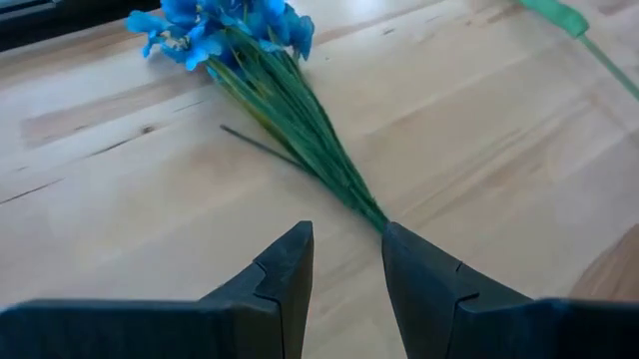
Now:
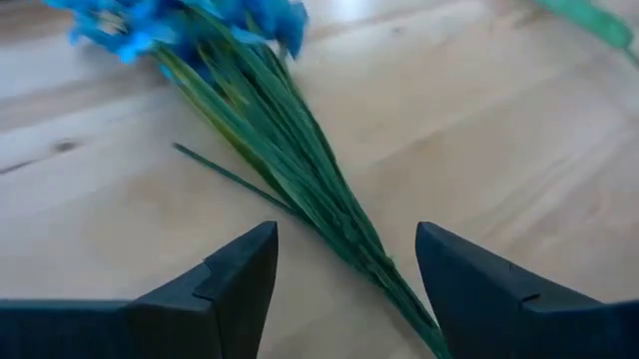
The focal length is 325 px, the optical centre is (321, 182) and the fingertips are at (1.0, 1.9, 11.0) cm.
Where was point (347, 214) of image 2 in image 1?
[343, 168]
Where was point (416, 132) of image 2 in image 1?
[400, 110]
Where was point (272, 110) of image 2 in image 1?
[288, 98]
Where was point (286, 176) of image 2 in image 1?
[299, 143]
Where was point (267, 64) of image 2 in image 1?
[284, 65]
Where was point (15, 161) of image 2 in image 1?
[116, 140]
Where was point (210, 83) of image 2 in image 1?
[244, 80]
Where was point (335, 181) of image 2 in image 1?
[334, 146]
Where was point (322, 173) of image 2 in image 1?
[325, 140]
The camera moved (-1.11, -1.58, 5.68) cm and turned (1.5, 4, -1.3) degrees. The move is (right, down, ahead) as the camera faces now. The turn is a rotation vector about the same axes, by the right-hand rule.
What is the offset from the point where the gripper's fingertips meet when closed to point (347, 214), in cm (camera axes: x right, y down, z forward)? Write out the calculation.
Match in image 1: (343, 168)
Lens distortion: small
With the camera's turn undone = (343, 168) rotated by (-1.5, -4, 1.3) degrees = (320, 177)
Disparity in y = 177 - 214 = -37 px
Pixels from centre = 177 - 182 = -5 px
Depth = (focal length × move down - pixels from centre × move ahead) / disparity = (325 × (-1.58) - (-5) × 5.68) / (-37) = (-513.5 - (-28.4)) / (-37) = -485.1 / (-37) = 13.1 cm
Right of the camera = (x - centre x) × depth / focal length = (347 - 321) × 13.1 / 325 = 1.0 cm
Down from the camera = (y - centre y) × depth / focal length = (214 - 182) × 13.1 / 325 = 1.3 cm
Offset = (right, down, depth) - fingertips = (1.0, 1.3, 13.1) - (1.0, 1.9, 11.0) = (0.0, -0.6, 2.1) cm
Would the fingertips close on that exact spot? no
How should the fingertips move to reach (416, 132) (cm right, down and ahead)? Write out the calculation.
Match in image 1: (400, 110)
Lens distortion: small
With the camera's turn undone = (400, 110) rotated by (-1.5, -4, 1.3) degrees = (377, 121)
Disparity in x = 377 - 416 = -39 px
Pixels from centre = 377 - 321 = 56 px
Depth = (focal length × move right - pixels from centre × move ahead) / disparity = (325 × (-1.11) - 56 × 5.68) / (-39) = (-360.75 - 318.08) / (-39) = -678.83 / (-39) = 17.4 cm
Right of the camera = (x - centre x) × depth / focal length = (416 - 321) × 17.4 / 325 = 5.1 cm
Down from the camera = (y - centre y) × depth / focal length = (132 - 182) × 17.4 / 325 = -2.7 cm
Offset = (right, down, depth) - fingertips = (5.1, -2.7, 17.4) - (1.0, 1.9, 11.0) = (4.1, -4.6, 6.4) cm
Would the fingertips close on that exact spot? no
